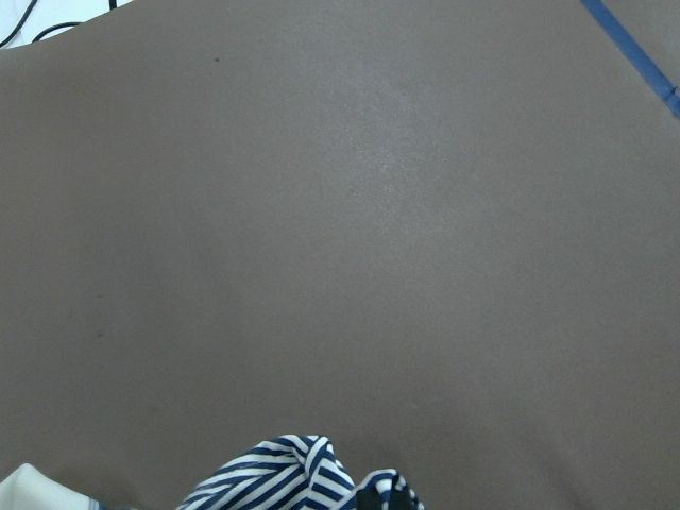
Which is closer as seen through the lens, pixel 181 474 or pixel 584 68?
pixel 181 474

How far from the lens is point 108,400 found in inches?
9.57

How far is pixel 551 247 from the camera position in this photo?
0.794 feet

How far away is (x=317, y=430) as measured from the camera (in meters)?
0.227

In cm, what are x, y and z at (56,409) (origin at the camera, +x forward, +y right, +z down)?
(24.5, -14.2, 7.8)

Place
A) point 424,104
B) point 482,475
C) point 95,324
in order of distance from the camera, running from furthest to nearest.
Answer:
point 424,104 > point 95,324 > point 482,475

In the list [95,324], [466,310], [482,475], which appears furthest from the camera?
[95,324]

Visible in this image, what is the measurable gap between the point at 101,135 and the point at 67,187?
3.8 centimetres

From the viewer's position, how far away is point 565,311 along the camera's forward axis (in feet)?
0.758

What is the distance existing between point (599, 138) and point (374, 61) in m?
0.133

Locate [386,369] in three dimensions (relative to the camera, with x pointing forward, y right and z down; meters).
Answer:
(0.232, 0.021, 0.055)

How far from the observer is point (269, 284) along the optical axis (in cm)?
25.4

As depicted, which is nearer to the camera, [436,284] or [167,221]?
[436,284]

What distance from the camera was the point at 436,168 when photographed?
265 mm

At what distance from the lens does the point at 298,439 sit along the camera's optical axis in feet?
0.700

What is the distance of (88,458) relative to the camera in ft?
0.770

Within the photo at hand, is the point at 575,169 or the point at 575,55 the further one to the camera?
the point at 575,55

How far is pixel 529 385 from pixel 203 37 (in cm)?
28.0

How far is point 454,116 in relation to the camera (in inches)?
10.79

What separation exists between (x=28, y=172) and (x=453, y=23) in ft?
0.893

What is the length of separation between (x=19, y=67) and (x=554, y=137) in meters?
0.340

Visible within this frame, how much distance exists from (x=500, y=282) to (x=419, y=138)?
91mm

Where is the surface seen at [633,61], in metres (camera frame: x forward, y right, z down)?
(0.271, 0.162, -0.106)
